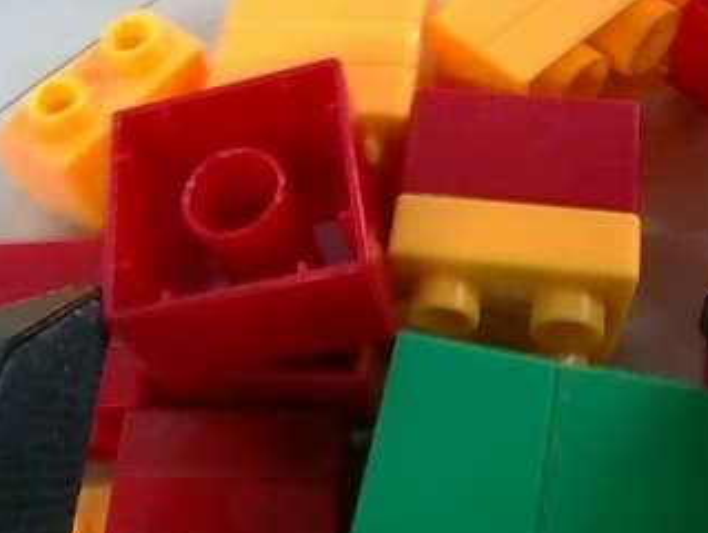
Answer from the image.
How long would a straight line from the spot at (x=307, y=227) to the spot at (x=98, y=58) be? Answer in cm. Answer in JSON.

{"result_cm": 5.9}

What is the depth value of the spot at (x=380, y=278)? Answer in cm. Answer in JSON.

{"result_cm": 10.0}

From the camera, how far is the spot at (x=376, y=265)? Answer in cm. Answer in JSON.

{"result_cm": 10.0}

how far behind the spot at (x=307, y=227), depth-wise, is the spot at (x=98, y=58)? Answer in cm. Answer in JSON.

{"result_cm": 3.4}

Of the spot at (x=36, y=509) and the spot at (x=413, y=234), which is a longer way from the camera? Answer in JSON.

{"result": "spot at (x=413, y=234)"}

